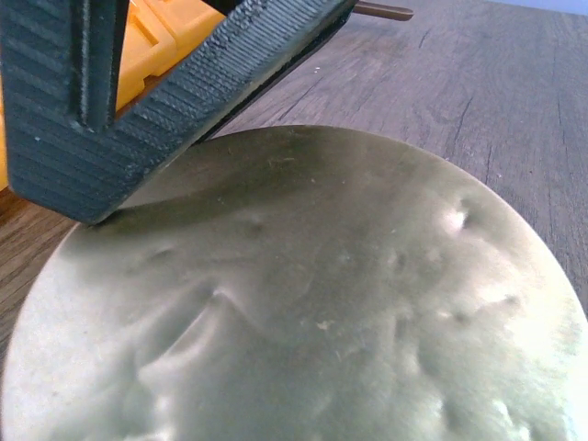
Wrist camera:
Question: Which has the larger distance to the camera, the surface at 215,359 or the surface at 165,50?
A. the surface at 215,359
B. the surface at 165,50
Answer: B. the surface at 165,50

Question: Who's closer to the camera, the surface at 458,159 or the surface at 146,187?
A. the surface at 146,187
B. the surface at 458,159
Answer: A. the surface at 146,187

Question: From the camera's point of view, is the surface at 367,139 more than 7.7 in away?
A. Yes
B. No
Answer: B. No

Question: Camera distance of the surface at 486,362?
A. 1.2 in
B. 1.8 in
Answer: B. 1.8 in

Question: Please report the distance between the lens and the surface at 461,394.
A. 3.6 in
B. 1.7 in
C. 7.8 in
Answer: B. 1.7 in

